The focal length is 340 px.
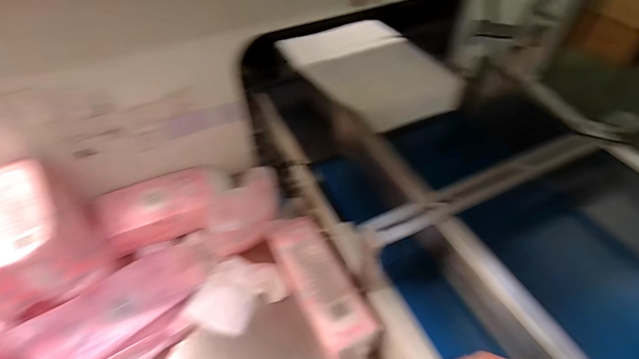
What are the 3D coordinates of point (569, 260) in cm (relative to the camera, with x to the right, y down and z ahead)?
(50.6, 16.5, 68.4)

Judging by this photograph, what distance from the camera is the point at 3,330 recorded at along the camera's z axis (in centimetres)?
56.2

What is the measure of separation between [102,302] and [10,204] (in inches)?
9.03

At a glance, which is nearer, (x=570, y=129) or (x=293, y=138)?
(x=570, y=129)

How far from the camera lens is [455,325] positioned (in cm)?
50.6

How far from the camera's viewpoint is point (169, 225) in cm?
75.1

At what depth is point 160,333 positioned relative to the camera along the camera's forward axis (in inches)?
25.96

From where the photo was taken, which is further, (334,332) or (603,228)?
(603,228)

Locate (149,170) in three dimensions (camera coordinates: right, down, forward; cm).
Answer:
(-37.7, -2.0, 74.9)

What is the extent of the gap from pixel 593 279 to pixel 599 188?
7.79 inches

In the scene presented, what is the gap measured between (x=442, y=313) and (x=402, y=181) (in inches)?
8.19

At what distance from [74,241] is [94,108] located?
26.5cm

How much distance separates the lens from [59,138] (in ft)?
2.155

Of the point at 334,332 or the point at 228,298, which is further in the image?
the point at 228,298

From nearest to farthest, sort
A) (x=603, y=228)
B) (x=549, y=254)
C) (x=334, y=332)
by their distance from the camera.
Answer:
(x=334, y=332) → (x=603, y=228) → (x=549, y=254)

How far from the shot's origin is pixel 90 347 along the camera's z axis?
1.930ft

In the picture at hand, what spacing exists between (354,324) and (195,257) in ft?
1.266

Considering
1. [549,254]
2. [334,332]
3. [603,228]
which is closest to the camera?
[334,332]

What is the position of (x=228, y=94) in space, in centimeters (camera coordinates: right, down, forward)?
(-21.3, -20.0, 79.8)

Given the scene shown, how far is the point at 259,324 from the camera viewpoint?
68.0 cm

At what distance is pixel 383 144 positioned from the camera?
588mm

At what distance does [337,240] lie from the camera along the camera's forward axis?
0.629m

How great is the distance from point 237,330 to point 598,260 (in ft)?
2.326
